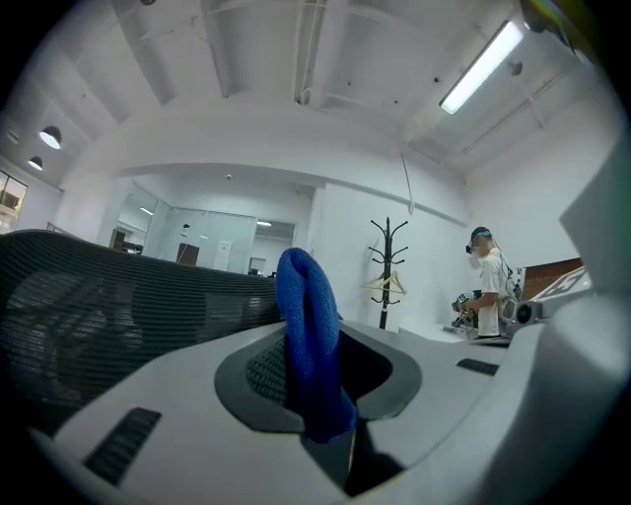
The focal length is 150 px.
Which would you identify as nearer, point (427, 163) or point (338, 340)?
point (338, 340)

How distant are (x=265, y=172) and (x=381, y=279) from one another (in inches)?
60.04

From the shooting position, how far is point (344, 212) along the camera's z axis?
4.709 ft

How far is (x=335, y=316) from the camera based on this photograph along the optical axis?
0.09 m

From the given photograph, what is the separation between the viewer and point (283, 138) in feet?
4.71

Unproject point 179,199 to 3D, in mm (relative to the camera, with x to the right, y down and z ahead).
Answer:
(-3237, -1224, 2772)

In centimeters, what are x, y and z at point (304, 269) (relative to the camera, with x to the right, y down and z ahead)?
(-0.6, 1.2, 9.3)

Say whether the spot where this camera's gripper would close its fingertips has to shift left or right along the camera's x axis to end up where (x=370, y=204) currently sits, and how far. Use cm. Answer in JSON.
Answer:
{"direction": "right", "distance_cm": 58.8}

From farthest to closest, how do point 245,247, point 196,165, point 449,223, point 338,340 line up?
point 245,247 > point 449,223 > point 196,165 > point 338,340

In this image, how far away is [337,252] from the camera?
53.45 inches

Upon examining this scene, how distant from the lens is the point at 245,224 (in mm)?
3214

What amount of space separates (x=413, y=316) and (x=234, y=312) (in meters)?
1.83

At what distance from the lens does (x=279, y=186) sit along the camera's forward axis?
3249mm

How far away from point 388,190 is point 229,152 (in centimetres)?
181.9

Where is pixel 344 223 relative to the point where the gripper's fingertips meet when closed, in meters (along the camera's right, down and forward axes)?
(0.285, -0.316, 1.305)

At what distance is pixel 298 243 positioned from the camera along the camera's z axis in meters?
3.24

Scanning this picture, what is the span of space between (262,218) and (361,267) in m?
2.61

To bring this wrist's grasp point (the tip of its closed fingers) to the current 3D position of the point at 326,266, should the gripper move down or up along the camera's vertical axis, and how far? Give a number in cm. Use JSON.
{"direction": "down", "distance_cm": 9.3}

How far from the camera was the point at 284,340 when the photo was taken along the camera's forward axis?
0.08 meters

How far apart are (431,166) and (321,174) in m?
1.88

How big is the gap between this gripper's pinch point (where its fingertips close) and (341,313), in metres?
1.28

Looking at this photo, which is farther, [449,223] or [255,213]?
[255,213]

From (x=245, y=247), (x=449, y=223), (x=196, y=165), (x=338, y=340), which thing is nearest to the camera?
(x=338, y=340)

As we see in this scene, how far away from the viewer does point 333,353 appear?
77 mm

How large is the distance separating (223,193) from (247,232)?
44.28 inches

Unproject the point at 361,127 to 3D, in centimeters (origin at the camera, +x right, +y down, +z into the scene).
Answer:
(64.5, -168.7, 165.8)

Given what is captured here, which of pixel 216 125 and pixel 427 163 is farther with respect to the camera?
pixel 427 163
